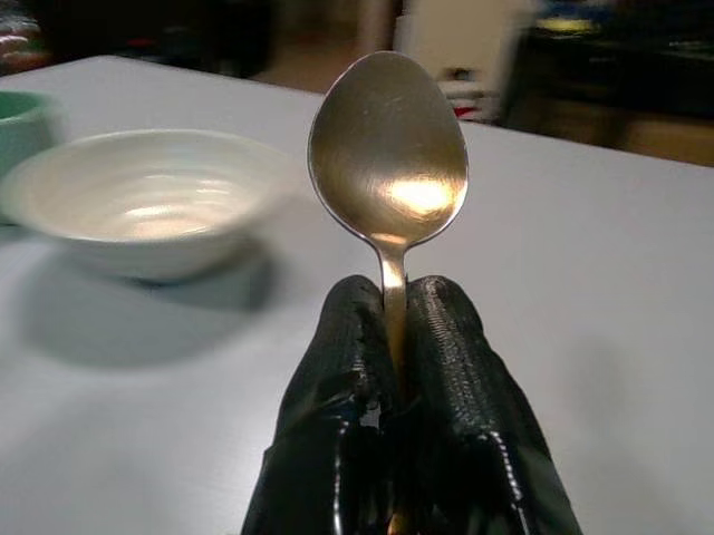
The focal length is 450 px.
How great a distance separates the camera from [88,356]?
0.875ft

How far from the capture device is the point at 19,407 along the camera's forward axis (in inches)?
9.34

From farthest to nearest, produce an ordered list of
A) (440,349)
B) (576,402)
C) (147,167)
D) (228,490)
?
(147,167) → (576,402) → (228,490) → (440,349)

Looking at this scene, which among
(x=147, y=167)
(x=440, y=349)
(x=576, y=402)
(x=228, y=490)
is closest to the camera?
(x=440, y=349)

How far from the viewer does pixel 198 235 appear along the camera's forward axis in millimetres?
258

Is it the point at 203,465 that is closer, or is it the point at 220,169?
the point at 203,465

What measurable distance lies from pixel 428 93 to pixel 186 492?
0.198m

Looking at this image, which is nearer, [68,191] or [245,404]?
[245,404]

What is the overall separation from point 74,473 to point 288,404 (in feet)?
0.668

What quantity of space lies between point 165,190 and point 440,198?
0.304 m

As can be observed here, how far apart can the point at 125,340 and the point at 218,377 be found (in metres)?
0.066

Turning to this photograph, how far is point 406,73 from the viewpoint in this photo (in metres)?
0.123

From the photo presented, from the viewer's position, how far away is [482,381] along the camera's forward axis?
6.4 centimetres

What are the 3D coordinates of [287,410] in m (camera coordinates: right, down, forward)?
(-0.010, 0.021, 0.065)

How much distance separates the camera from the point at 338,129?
0.119m

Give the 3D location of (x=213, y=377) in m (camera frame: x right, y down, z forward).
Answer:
(-0.081, 0.065, 0.261)

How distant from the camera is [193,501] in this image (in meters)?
0.204

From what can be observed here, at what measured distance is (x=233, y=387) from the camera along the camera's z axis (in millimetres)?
257

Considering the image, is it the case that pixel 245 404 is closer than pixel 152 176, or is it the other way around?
pixel 245 404

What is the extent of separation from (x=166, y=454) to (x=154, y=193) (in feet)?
0.714

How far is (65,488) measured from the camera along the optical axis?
20.6cm

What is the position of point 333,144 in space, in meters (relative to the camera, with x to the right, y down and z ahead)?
(-0.006, -0.031, 0.118)

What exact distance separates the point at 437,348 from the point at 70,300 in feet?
1.005
